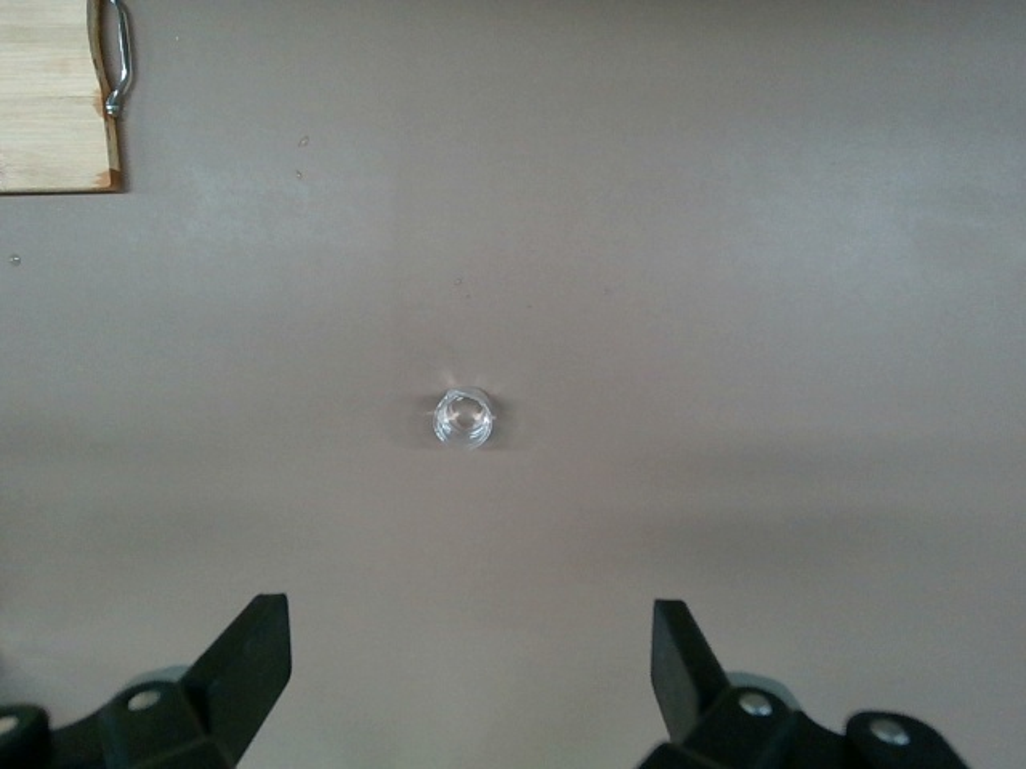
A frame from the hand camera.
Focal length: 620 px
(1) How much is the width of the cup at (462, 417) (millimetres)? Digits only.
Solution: 57
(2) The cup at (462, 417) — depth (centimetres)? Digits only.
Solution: 57.1
